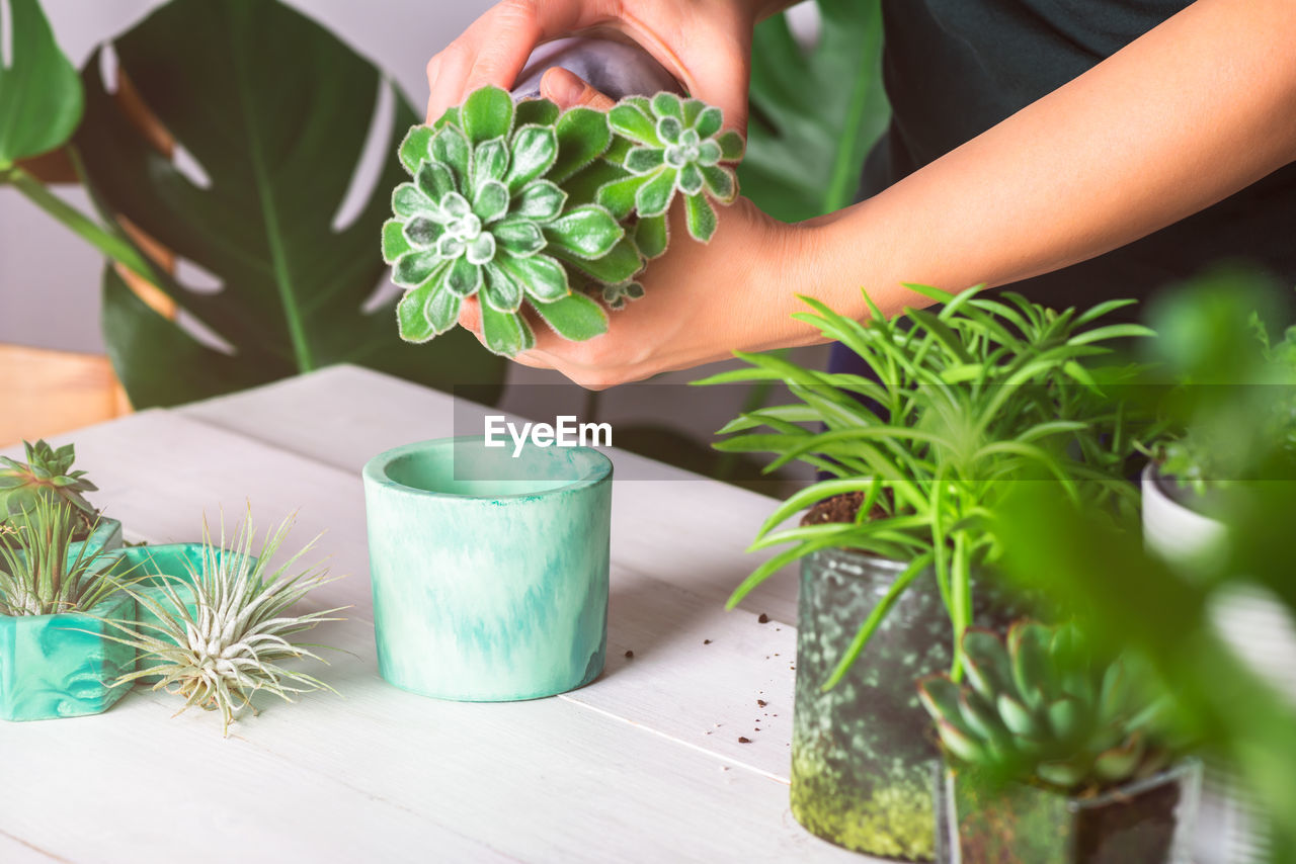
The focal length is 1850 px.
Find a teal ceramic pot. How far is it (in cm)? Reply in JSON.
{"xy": [489, 568], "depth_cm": 75.6}
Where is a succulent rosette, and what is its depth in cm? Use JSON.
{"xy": [546, 208], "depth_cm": 67.8}
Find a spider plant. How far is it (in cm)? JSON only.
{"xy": [940, 433], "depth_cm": 64.8}
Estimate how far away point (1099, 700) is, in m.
0.587
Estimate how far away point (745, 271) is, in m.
0.765
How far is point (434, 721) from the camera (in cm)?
76.8
